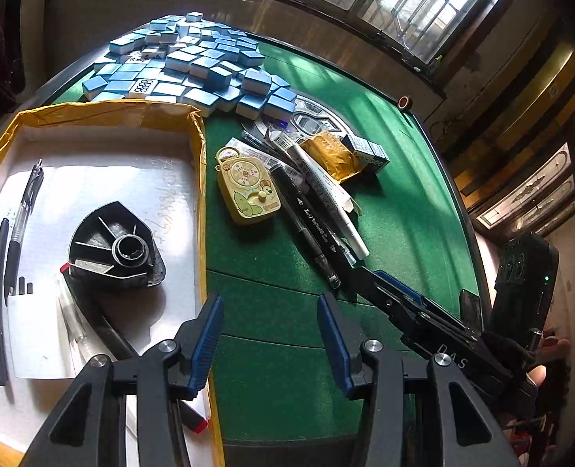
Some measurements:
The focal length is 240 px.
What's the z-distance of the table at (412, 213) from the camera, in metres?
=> The depth is 0.365 metres.
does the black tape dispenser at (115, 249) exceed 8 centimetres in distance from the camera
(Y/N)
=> Y.
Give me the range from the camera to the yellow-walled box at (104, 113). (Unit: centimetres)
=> The depth is 16.9 centimetres.
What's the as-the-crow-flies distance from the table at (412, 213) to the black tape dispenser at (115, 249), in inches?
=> Just about 15.6 inches.
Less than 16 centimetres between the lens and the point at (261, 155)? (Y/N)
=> N.
